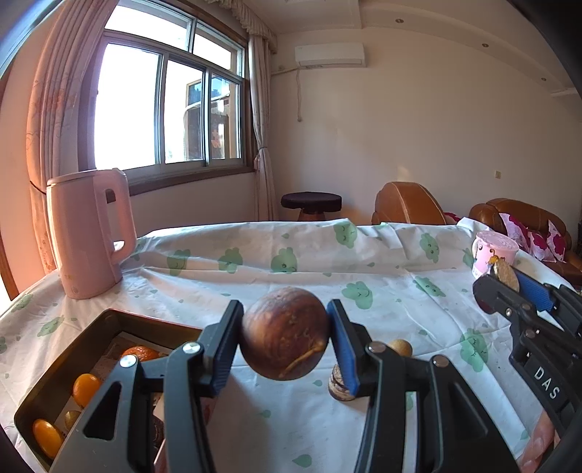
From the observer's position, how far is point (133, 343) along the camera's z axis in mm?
195

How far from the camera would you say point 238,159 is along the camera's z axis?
2.08m

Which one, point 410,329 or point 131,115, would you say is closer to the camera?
point 410,329

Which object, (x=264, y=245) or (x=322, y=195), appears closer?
(x=264, y=245)

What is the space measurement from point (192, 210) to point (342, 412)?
1608mm

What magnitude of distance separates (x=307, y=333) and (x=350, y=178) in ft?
8.04

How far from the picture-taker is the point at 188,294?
29.7 cm

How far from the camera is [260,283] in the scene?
333 millimetres

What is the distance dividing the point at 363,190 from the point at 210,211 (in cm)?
161.4

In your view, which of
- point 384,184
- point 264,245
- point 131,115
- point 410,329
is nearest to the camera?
point 410,329

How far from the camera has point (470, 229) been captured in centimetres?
39.6

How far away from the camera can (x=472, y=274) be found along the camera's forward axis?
32.4 cm

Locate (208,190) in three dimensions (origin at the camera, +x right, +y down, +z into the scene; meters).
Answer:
(-0.607, -0.468, 1.650)

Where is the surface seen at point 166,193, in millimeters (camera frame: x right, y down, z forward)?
(-761, -356, 1257)

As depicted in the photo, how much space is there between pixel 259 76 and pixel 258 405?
253.2 centimetres

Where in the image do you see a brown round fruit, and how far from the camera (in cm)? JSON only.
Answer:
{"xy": [286, 338], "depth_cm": 8.7}

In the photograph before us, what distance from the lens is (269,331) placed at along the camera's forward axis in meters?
0.09

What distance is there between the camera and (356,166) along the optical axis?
87.66 inches
